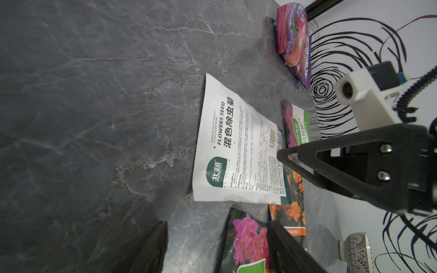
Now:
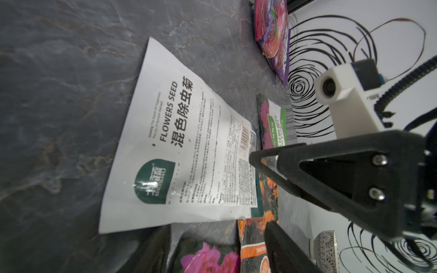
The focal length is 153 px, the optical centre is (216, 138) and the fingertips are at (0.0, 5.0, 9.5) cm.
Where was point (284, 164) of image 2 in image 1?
[303, 155]
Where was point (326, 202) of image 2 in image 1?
[339, 183]
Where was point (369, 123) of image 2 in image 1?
[387, 119]
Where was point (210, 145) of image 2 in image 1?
[247, 145]
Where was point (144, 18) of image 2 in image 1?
[204, 56]
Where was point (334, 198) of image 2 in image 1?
[346, 179]
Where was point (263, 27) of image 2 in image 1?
[285, 41]
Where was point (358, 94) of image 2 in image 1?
[375, 94]
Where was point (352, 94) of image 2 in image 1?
[369, 95]
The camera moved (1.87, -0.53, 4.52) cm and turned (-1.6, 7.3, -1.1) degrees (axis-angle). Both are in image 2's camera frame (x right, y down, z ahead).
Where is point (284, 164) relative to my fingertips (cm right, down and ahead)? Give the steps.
Match in image 1: (303, 155)
Lens distortion: small
With the camera's turn undone = (303, 155) rotated by (1.6, -7.3, 1.1) degrees = (278, 151)
Disparity in y = 151 - 164 = -13 px
Pixels from centre = 151 - 138 = 13 px
Depth = (focal length · move down - pixels from centre · move ahead) / disparity = (153 · (-0.53) - 13 · 4.52) / (-13) = (-81.09 - 58.76) / (-13) = -139.85 / (-13) = 10.8 cm
Right of the camera = (x - centre x) · depth / focal length = (284 - 216) · 10.8 / 153 = 4.8 cm
Down from the camera = (y - centre y) · depth / focal length = (164 - 138) · 10.8 / 153 = 1.8 cm
From the fingertips = (right, down, depth) - fingertips = (4.8, 1.8, 10.8) - (0.0, 5.0, 9.5) = (4.8, -3.2, 1.3) cm
If I closed now, would that point be between the fingertips? no
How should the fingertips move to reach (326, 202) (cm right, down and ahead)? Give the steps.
Match in image 1: (339, 183)
Lens distortion: small
With the camera's turn undone = (339, 183) rotated by (1.6, -7.3, 1.1) degrees = (308, 177)
Disparity in y = 177 - 202 = -25 px
Pixels from centre = 177 - 138 = 39 px
Depth = (focal length · move down - pixels from centre · move ahead) / disparity = (153 · (-0.53) - 39 · 4.52) / (-25) = (-81.09 - 176.28) / (-25) = -257.37 / (-25) = 10.3 cm
Right of the camera ≈ 7.4 cm
Down from the camera ≈ 4.1 cm
From the fingertips = (right, down, depth) - fingertips = (7.4, 4.1, 10.3) - (0.0, 5.0, 9.5) = (7.4, -0.9, 0.8) cm
If I closed now, would that point be between the fingertips? no
